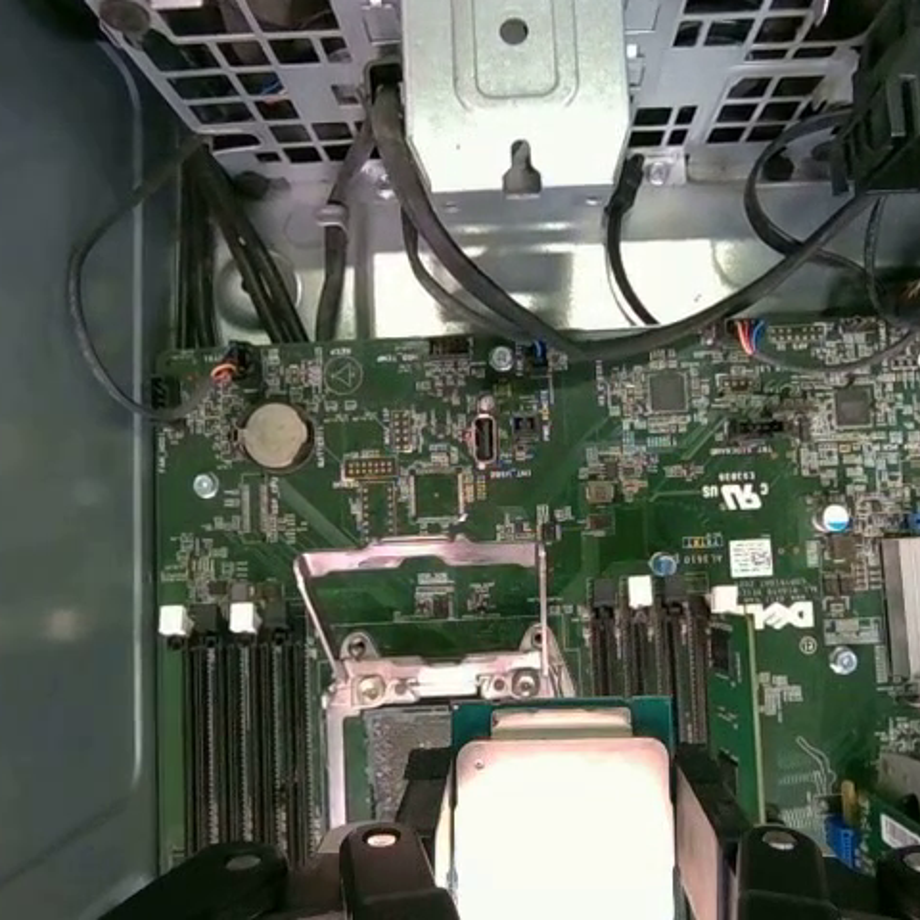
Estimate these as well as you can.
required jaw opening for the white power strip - No white power strip in this image
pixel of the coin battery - column 273, row 430
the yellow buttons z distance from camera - No yellow buttons visible
